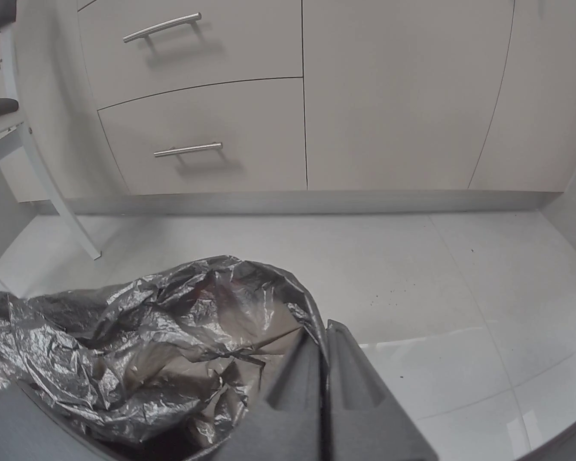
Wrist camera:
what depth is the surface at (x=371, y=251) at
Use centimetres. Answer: 46.7
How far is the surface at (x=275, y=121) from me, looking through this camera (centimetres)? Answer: 36.6
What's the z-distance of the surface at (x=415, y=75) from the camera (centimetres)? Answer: 27.4
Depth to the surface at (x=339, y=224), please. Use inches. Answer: 21.3
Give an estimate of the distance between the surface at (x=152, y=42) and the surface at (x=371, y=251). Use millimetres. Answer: 594
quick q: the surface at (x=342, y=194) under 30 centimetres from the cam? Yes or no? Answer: No.
